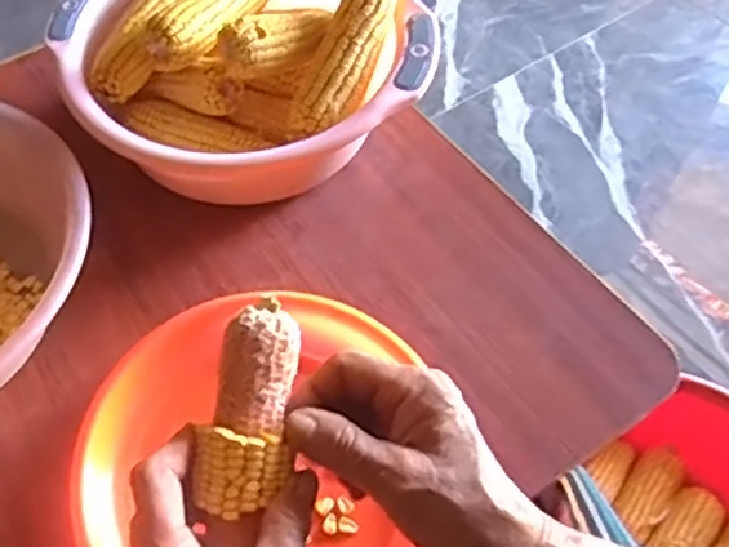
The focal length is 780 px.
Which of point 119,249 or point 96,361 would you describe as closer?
point 96,361

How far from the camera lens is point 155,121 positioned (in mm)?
623

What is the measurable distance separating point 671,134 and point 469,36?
1.411 feet

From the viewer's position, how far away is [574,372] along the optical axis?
586 mm

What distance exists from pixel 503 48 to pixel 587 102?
7.83 inches

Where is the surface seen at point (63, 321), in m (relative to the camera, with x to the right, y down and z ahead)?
(-0.227, 0.037, 0.579)

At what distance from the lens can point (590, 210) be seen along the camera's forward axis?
136.6cm

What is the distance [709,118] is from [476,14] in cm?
49.8

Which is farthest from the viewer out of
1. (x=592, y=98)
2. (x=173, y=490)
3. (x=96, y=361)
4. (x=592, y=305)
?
(x=592, y=98)

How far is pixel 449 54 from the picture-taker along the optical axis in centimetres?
156.0

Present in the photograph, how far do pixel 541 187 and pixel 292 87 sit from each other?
0.804 meters

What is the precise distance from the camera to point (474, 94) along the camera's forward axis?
1.509 m

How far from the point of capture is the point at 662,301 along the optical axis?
1.299 m

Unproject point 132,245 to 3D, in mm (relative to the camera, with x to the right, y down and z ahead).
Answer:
(-189, -22, 620)

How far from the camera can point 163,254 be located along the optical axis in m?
0.616

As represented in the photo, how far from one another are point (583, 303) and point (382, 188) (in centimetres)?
18.0

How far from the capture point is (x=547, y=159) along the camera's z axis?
1437 mm

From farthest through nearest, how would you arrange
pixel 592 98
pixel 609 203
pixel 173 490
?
pixel 592 98, pixel 609 203, pixel 173 490

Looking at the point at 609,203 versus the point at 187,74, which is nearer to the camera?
the point at 187,74

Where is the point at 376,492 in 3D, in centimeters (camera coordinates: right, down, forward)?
(0.4, 9.1, 34.9)

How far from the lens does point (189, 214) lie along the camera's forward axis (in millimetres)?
639

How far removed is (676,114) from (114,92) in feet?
4.151

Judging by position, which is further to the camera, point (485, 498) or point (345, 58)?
point (345, 58)
